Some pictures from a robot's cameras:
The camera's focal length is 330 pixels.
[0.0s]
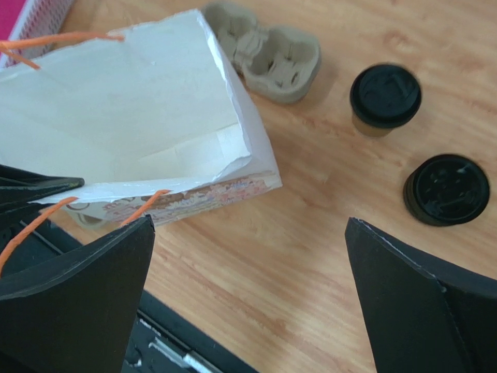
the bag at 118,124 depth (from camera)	37 cm
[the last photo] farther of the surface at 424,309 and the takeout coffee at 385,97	the takeout coffee at 385,97
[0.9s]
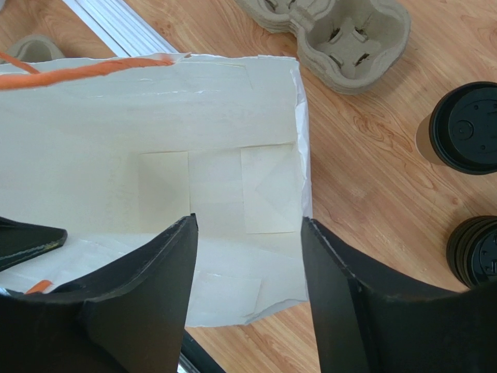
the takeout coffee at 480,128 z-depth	31 cm
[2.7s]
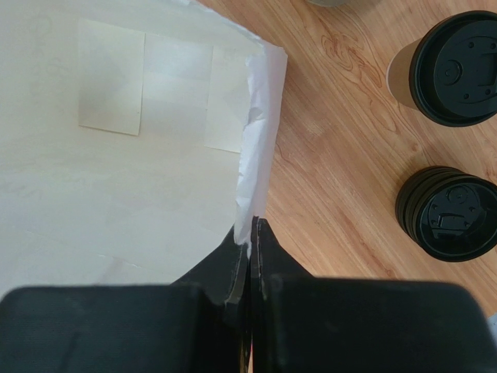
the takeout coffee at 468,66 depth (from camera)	25 cm
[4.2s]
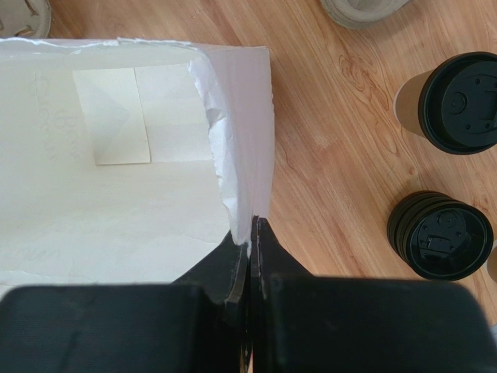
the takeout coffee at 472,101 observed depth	28 cm
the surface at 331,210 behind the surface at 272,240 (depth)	30 cm
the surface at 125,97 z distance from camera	35 cm
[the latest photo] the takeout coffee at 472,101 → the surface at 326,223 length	20 cm
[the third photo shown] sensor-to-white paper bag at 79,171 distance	35 cm
